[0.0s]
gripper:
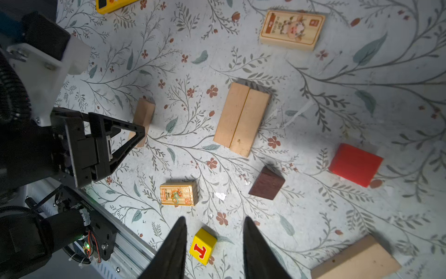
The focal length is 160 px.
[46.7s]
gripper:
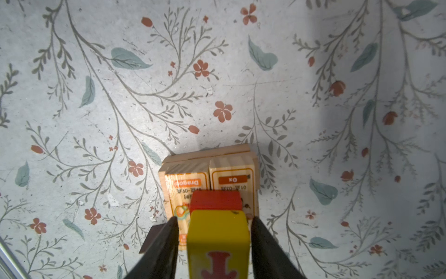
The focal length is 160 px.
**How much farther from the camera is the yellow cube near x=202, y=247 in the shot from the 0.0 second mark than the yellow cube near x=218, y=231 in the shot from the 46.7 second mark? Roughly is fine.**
141 mm.

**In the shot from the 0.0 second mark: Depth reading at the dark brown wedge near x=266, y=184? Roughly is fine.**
Approximately 180 mm.

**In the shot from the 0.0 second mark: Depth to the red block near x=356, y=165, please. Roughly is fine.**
Approximately 149 mm.

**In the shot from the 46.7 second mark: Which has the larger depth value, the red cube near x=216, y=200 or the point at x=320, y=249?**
The point at x=320, y=249.

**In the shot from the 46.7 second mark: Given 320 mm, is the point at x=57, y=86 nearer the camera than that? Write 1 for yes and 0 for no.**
1

